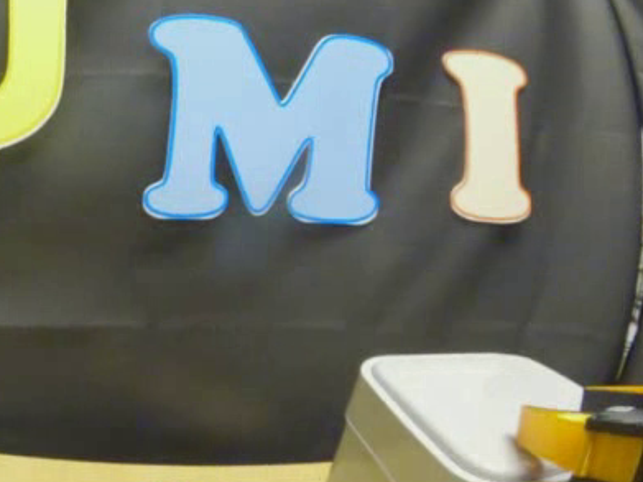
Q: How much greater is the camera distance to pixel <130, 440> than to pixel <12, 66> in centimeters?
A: 16.6 cm
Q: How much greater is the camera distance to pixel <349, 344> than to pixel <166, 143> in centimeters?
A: 18.0 cm
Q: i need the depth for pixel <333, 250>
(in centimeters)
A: 86.0 cm
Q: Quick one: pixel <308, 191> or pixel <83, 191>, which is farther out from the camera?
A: pixel <308, 191>
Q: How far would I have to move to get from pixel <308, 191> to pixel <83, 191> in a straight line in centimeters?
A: 34.5 cm
